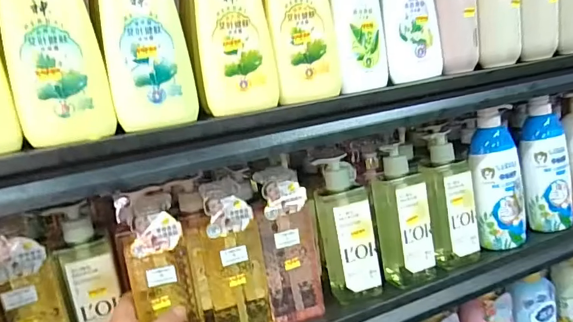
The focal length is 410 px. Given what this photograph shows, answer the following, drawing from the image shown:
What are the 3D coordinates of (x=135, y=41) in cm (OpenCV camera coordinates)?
(-16.1, -12.7, 43.7)

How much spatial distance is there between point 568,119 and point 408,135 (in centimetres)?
28.5

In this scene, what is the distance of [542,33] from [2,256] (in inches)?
31.85

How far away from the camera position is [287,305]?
1.898 feet

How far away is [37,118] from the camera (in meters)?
0.42

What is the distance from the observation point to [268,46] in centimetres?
49.7

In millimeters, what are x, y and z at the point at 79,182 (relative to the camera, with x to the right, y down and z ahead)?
(-208, 21, 410)

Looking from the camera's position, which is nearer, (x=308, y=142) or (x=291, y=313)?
(x=308, y=142)

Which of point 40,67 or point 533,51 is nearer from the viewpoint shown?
point 40,67

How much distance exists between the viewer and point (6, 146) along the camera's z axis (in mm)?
420

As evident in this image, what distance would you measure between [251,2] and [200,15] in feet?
0.20

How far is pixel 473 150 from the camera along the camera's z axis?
2.240ft

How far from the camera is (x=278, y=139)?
48.8cm

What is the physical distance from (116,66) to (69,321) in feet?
1.10

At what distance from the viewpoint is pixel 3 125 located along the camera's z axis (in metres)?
0.41

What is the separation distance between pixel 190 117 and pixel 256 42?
0.388ft

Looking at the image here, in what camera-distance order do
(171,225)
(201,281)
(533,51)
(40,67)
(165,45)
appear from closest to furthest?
(40,67), (165,45), (171,225), (201,281), (533,51)

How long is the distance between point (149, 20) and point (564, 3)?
2.031 ft

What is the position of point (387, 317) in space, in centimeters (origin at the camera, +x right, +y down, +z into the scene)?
(15.1, 23.3, 61.0)

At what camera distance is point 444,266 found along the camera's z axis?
2.178 ft

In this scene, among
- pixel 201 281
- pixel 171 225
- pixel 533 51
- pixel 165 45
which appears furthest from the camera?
pixel 533 51

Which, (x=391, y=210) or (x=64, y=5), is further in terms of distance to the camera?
(x=391, y=210)

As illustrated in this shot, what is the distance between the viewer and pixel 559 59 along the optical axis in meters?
0.60
